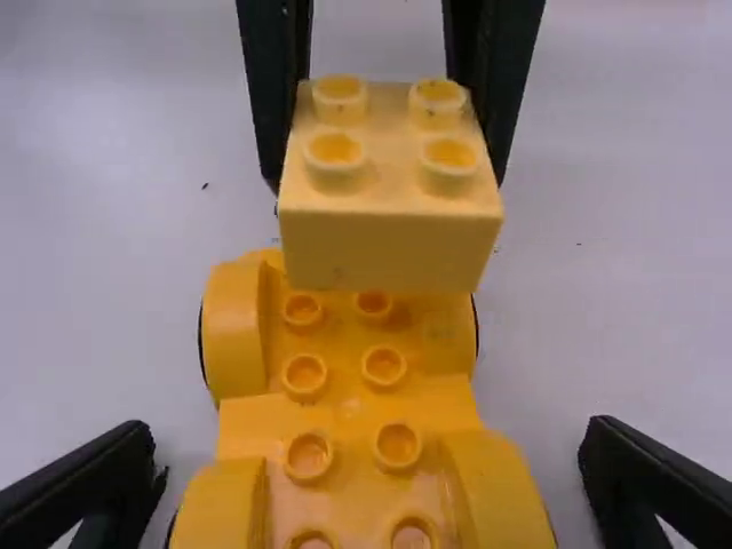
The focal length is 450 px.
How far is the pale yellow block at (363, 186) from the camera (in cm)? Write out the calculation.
Real span ≈ 3.2 cm
Edges: (282, 184), (497, 190)
Span in the image = √((497 - 282)² + (190 - 184)²) = 215 px
Depth = focal length · real span / span in the image = 450 · 3.2 / 215 = 6.7 cm
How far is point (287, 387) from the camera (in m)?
0.089
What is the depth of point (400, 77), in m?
0.221
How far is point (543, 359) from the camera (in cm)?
11.9
